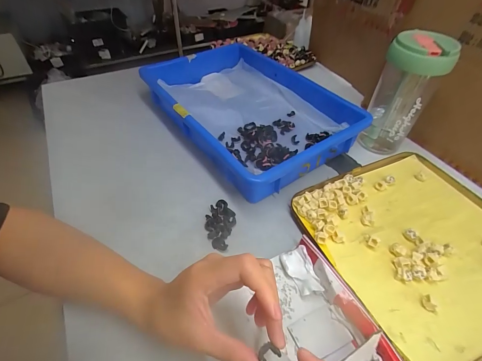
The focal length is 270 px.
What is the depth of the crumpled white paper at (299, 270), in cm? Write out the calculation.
Edges: (298, 245), (321, 292)
Actual size ~ 5.8 cm
Size in the image = sqrt((321 - 298)**2 + (292 - 245)**2) = 52 px
Distance = focal length * actual size / size in the image = 270 * 5.8 / 52 = 30.1 cm
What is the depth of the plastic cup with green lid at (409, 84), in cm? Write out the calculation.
Edges: (438, 32), (361, 145)
Actual size ~ 20.9 cm
Size in the image = sqrt((438 - 361)**2 + (145 - 32)**2) = 137 px
Distance = focal length * actual size / size in the image = 270 * 20.9 / 137 = 41.2 cm
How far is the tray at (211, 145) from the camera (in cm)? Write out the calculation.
Edges: (155, 63), (277, 192)
Actual size ~ 32.0 cm
Size in the image = sqrt((277 - 155)**2 + (192 - 63)**2) = 178 px
Distance = focal length * actual size / size in the image = 270 * 32.0 / 178 = 48.5 cm
